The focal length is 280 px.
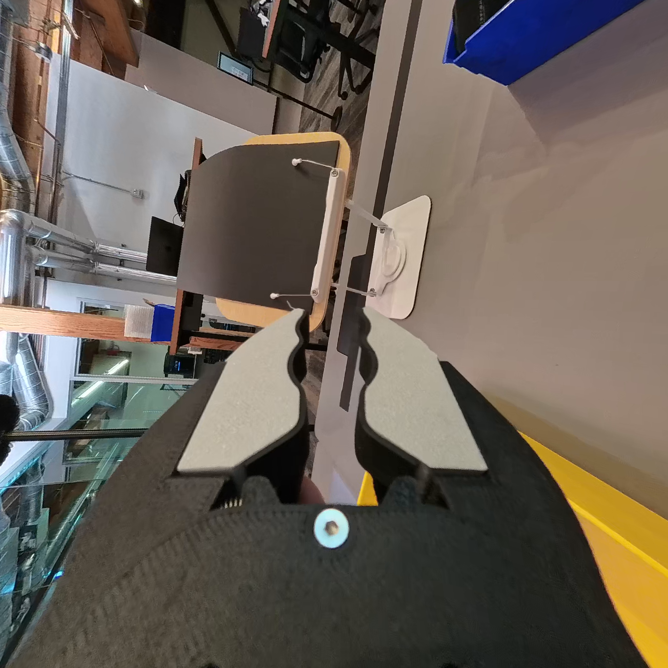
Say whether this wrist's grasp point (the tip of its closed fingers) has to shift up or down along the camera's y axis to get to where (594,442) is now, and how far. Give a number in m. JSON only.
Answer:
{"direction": "down", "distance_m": 0.110}

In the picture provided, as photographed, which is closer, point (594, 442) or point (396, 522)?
point (396, 522)

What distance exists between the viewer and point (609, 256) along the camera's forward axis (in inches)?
10.31

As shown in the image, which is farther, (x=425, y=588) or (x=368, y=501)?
(x=368, y=501)

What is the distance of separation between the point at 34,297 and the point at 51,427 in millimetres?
1460

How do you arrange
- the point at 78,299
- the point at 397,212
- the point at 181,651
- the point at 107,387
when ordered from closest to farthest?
1. the point at 181,651
2. the point at 397,212
3. the point at 78,299
4. the point at 107,387

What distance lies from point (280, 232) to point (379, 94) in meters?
0.524

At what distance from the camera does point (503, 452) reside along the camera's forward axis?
0.065m

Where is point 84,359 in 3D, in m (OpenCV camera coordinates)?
(-3.846, 0.400, 4.324)

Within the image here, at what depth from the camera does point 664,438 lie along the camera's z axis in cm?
21.8

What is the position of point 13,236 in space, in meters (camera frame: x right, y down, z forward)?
(-2.563, -0.776, 2.238)

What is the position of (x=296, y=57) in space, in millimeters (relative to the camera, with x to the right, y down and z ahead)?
(-319, -2364, 2394)

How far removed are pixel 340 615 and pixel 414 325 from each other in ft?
1.582

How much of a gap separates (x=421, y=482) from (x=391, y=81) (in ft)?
2.917

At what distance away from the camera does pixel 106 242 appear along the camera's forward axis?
3.821 m

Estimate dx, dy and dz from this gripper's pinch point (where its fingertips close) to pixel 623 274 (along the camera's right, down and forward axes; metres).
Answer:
(0.260, -0.043, 0.109)

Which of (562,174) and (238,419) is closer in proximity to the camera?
(238,419)

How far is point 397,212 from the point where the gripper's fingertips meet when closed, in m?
0.512

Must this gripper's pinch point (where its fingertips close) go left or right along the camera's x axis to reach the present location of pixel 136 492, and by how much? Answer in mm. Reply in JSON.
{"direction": "left", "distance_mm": 41}

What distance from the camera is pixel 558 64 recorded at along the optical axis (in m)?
0.322

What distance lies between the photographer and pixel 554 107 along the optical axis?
32.2 cm

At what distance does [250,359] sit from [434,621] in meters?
0.076

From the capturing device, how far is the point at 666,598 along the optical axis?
0.208 metres

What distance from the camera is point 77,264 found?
10.823 ft

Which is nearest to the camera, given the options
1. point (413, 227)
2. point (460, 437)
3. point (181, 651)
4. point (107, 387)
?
point (181, 651)

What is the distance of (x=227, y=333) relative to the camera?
2.671 meters
